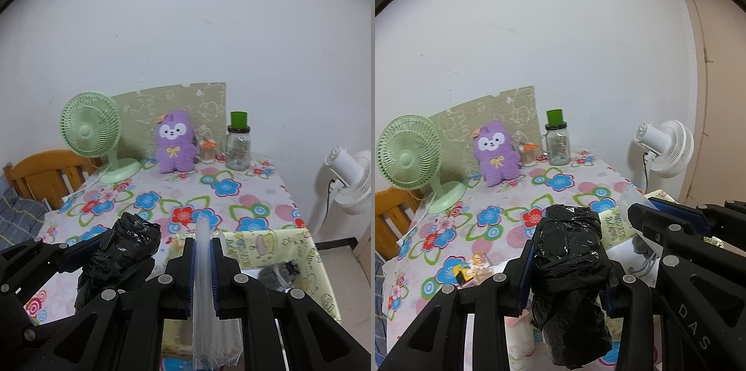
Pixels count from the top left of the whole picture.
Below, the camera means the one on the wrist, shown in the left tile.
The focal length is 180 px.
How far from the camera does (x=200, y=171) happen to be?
1.966ft

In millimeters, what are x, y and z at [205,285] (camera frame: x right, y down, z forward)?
(11, 61, 98)

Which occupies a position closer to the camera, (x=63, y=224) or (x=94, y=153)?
(x=63, y=224)

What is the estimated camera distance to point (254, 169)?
1.897 ft

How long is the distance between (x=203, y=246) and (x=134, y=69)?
0.685m

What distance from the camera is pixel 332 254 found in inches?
36.64

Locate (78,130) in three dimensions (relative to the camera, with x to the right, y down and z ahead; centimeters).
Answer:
(-32.1, -16.9, 46.1)

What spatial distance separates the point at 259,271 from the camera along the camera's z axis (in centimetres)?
25.7

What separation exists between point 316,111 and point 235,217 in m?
0.572

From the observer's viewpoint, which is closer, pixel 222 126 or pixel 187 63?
pixel 187 63

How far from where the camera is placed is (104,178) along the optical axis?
24.29 inches

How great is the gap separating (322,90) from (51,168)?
132.5cm

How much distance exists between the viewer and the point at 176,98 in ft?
2.018

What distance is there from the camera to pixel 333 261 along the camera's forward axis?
0.878m

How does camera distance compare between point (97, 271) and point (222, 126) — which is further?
point (222, 126)

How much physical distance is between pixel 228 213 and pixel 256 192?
11.9 centimetres

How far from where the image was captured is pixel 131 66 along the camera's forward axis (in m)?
0.556
